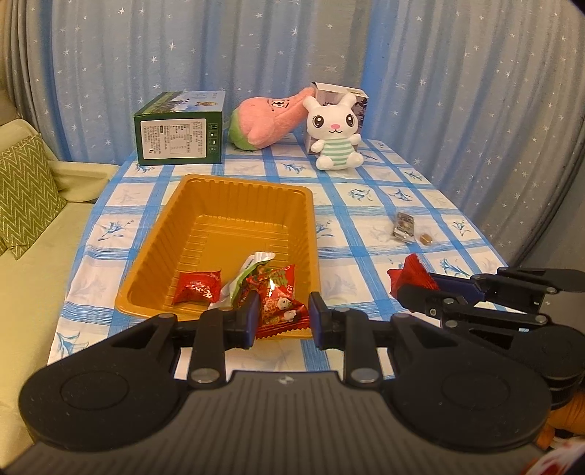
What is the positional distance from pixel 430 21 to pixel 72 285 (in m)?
1.123

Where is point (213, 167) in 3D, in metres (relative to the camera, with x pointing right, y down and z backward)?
(-0.162, -0.146, -0.595)

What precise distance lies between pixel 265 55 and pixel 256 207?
0.623 m

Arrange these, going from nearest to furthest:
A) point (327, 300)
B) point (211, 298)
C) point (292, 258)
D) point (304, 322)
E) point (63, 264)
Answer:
1. point (304, 322)
2. point (211, 298)
3. point (327, 300)
4. point (292, 258)
5. point (63, 264)

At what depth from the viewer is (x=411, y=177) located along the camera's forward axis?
0.689m

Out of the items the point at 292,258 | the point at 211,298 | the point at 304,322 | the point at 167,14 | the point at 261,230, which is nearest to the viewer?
the point at 304,322

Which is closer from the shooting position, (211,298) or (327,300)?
(211,298)

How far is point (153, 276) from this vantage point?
0.987ft

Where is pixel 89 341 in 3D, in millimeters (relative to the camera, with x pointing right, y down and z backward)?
(-237, 133, -247)

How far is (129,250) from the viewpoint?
0.373 metres

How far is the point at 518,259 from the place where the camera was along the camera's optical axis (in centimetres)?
105.8

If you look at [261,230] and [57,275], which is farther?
[57,275]

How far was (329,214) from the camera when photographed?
508mm

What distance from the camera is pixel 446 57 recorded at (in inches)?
26.30

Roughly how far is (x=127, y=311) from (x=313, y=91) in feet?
2.047

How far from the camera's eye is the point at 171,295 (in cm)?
32.7

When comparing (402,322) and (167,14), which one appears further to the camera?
(167,14)

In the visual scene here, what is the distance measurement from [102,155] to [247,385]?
1332 mm

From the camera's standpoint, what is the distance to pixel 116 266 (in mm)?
345

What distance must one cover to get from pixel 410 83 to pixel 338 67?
267 millimetres

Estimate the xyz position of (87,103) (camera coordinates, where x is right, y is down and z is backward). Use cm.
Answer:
(-85.7, -55.6, -85.3)

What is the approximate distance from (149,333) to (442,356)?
95mm

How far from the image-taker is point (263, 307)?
14.4 centimetres
